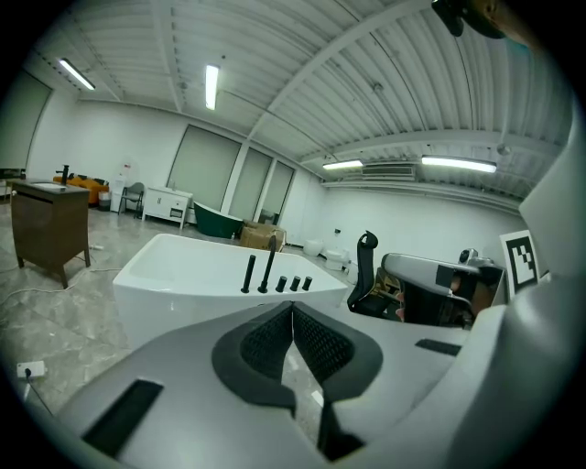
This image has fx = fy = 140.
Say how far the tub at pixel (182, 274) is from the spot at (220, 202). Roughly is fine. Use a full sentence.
A straight line from the tub at pixel (182, 274) to the spot at (220, 202) would be 11 ft long.
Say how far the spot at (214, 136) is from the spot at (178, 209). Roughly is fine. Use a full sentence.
A straight line from the spot at (214, 136) to the spot at (178, 209) would be 7 ft long.
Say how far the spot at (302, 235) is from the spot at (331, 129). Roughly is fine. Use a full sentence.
A straight line from the spot at (302, 235) to the spot at (331, 129) would be 12 ft long.
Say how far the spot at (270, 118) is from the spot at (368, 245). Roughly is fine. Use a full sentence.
A straight line from the spot at (270, 118) to the spot at (368, 245) would be 11 ft long.
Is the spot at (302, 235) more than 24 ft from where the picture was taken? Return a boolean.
false
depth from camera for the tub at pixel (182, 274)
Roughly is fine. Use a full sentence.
The photo places the tub at pixel (182, 274) at a depth of 3 ft.
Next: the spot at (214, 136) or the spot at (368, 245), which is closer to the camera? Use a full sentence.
Looking at the spot at (214, 136) and the spot at (368, 245), the camera sits closer to the spot at (368, 245).
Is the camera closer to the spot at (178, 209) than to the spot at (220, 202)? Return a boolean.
true
